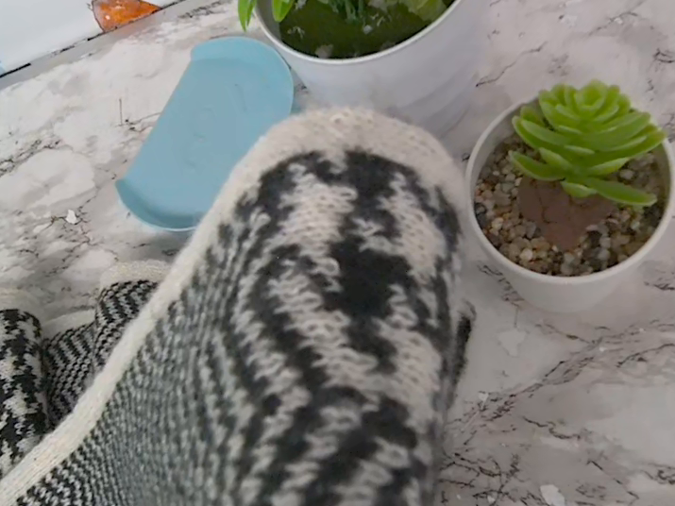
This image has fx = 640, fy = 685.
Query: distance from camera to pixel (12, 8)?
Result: 552 millimetres
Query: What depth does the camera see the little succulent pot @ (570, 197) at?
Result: 290 millimetres
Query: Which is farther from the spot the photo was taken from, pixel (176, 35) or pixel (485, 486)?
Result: pixel (176, 35)
